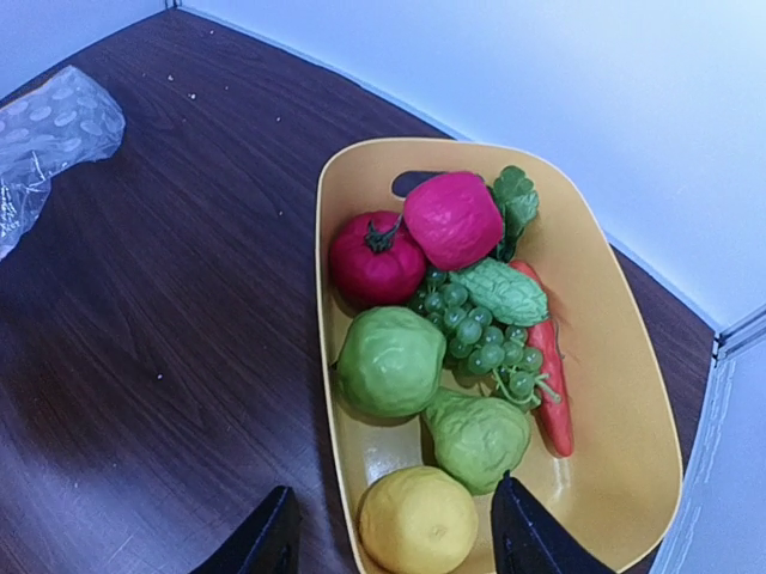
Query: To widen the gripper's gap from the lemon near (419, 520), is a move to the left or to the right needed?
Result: Left
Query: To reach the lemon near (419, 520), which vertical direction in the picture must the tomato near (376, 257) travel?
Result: Down
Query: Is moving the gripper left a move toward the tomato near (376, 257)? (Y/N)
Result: Y
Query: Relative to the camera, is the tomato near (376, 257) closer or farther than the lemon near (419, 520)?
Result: Farther
